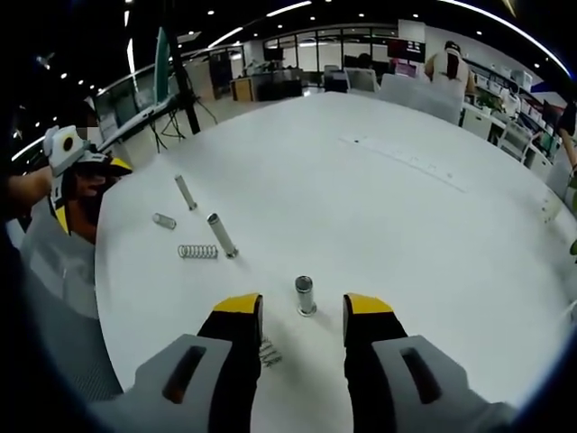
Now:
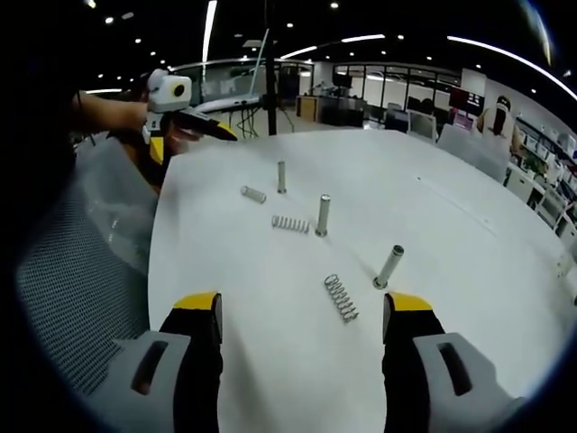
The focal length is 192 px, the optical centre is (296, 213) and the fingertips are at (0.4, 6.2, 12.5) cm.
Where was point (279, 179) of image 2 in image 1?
[184, 195]
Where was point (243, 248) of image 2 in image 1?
[159, 292]
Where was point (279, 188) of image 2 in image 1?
[190, 205]
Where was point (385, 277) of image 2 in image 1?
[307, 305]
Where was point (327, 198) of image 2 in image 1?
[215, 218]
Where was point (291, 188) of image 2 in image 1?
[204, 199]
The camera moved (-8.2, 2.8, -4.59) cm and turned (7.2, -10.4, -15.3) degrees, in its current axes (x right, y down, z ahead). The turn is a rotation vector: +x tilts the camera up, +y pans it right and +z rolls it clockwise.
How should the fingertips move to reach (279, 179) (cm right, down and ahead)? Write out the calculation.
In image 1: (184, 195)
Lens distortion: too large to triangulate
Estimated depth ≈ 32.2 cm
Right of the camera = (x - centre x) * depth / focal length = (279 - 296) * 32.2 / 192 = -2.9 cm
Down from the camera = (y - centre y) * depth / focal length = (179 - 213) * 32.2 / 192 = -5.7 cm
From the fingertips = (right, down, depth) - fingertips = (-2.9, -5.7, 32.2) - (0.4, 6.2, 12.5) = (-3.3, -11.9, 19.7) cm
Between the fingers? no
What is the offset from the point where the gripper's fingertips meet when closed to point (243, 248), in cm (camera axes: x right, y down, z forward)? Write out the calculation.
In image 1: (159, 292)
Lens distortion: too large to triangulate
Estimated depth ≈ 22.9 cm
Right of the camera ≈ -6.5 cm
Down from the camera ≈ 4.4 cm
From the fingertips = (right, down, depth) - fingertips = (-6.5, 4.4, 22.9) - (0.4, 6.2, 12.5) = (-6.9, -1.8, 10.4) cm
Between the fingers? no
